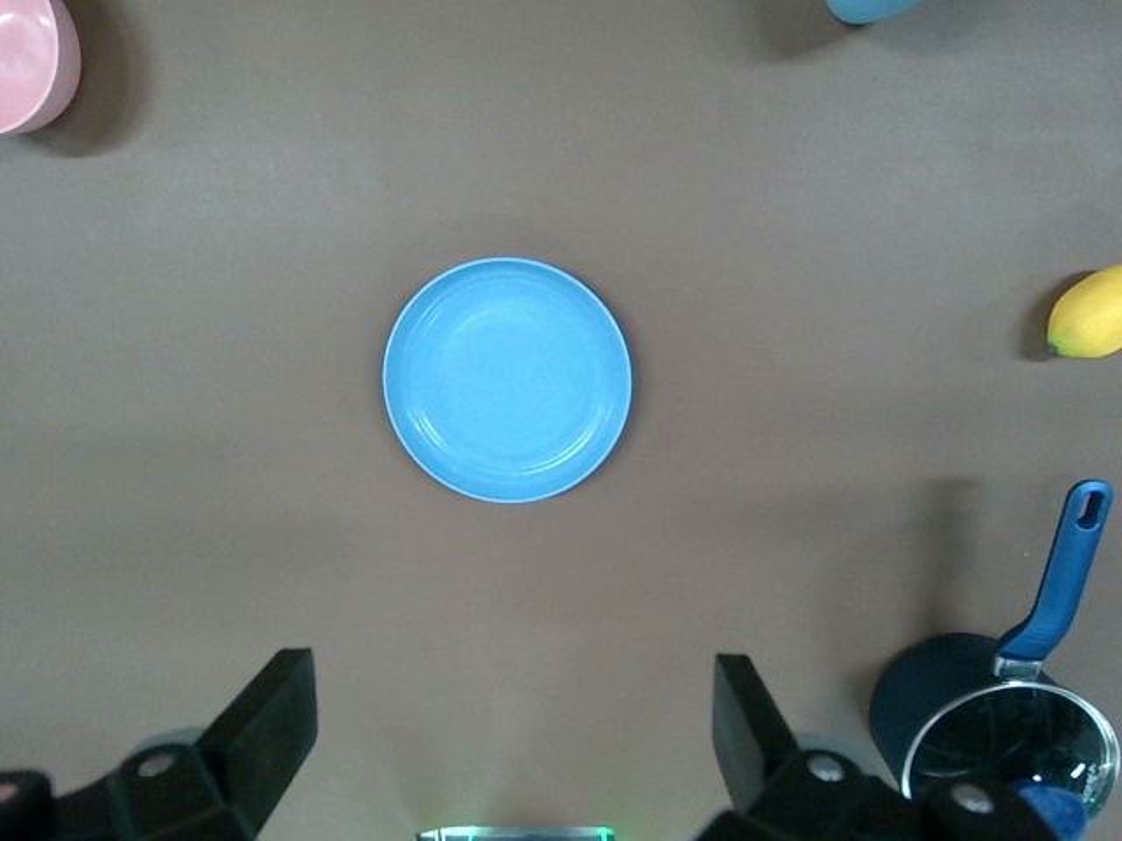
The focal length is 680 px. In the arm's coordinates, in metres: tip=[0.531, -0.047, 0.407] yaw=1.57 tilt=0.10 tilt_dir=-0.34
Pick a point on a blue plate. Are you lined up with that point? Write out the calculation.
Blue plate: at (509, 367)
Going straight down, the gripper lands at: (563, 392)
Offset right in the picture ~ -0.045 m
Offset up in the picture ~ 0.021 m
Picture right, in the arm's axes = (cos(yaw), sin(yaw)) = (cos(1.57), sin(1.57)) = (0.001, 1.000)
Picture up, in the arm's axes = (-sin(yaw), cos(yaw)) = (-1.000, 0.001)
Move = offset right * picture right + offset up * picture up = -0.045 * (0.001, 1.000) + 0.021 * (-1.000, 0.001) = (-0.021, -0.045) m
Goal = tip + move = (0.531, -0.047) + (-0.021, -0.045) = (0.510, -0.092) m
Distance to move = sqrt((-0.021)**2 + (-0.045)**2) = 0.050 m
Lined up (within 0.02 m)? 0.050 >= 0.02, so no
